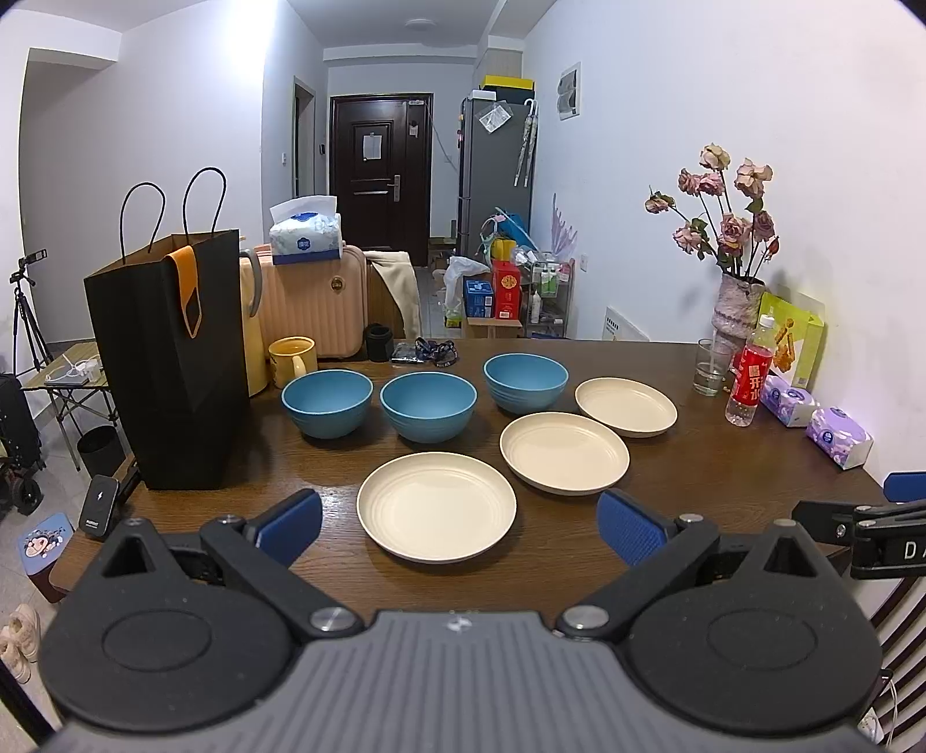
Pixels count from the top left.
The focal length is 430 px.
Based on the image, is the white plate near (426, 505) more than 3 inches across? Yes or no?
yes
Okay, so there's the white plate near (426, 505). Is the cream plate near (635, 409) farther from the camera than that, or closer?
farther
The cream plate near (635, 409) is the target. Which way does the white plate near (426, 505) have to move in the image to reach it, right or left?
right
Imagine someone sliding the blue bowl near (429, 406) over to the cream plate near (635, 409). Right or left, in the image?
right
